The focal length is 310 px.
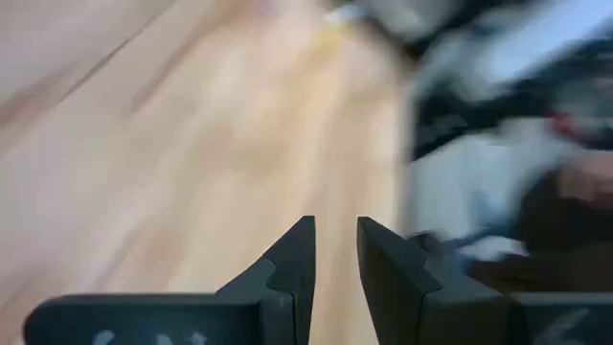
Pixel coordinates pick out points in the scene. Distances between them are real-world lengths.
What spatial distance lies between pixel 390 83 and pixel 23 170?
0.523 m

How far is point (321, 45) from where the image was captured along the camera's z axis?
0.475m

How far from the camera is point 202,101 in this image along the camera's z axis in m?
0.309

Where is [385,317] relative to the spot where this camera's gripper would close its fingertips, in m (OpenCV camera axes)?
(0.009, 0.016, -0.033)

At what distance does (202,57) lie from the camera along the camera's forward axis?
332 mm

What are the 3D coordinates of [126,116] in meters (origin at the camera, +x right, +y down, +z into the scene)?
(-0.153, -0.049, 0.259)

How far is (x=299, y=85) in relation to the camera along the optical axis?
40.9cm

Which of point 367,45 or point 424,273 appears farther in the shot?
point 367,45

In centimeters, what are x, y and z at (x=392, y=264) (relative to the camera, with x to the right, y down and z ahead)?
(1.9, 2.0, 7.1)

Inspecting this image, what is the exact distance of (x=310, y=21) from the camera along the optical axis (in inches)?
19.41

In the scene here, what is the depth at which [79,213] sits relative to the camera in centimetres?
21.2

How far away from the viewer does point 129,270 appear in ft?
0.707

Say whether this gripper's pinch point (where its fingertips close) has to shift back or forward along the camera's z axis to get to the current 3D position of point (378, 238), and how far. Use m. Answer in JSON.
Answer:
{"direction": "back", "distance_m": 0.023}

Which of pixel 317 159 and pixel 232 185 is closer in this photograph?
pixel 232 185

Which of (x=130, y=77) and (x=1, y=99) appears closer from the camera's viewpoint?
(x=1, y=99)

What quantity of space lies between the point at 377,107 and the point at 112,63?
1.213 feet

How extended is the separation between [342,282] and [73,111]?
0.919 feet

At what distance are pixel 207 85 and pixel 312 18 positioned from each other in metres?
0.266

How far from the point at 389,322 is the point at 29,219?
23.1 centimetres

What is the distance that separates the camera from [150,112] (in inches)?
10.72

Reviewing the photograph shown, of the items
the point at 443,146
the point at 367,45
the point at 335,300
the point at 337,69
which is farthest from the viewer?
the point at 443,146

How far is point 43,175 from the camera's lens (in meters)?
0.209

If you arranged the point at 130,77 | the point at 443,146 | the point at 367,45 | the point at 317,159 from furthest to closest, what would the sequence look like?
the point at 443,146 > the point at 367,45 > the point at 317,159 > the point at 130,77

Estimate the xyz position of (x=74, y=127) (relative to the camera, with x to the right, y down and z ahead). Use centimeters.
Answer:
(-17.7, -3.6, 23.1)

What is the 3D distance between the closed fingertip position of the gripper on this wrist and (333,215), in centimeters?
24.3

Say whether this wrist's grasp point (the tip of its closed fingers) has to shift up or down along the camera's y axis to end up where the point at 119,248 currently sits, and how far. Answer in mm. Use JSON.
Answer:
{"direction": "down", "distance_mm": 33}

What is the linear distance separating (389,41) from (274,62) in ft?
1.093
